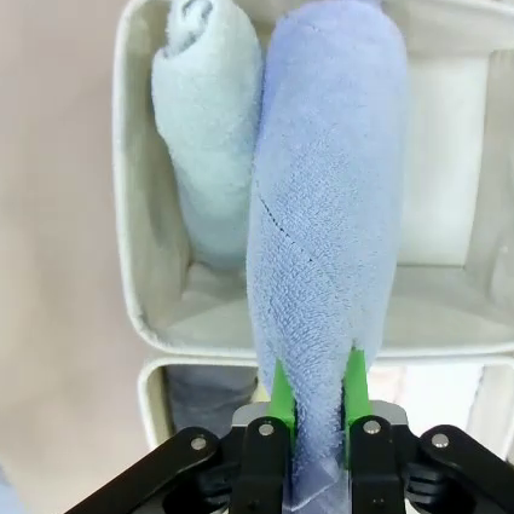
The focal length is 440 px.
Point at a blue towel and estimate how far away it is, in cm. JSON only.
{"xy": [329, 150], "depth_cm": 14.6}
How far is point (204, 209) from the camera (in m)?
0.29
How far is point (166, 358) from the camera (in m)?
0.27
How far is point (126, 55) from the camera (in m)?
0.20
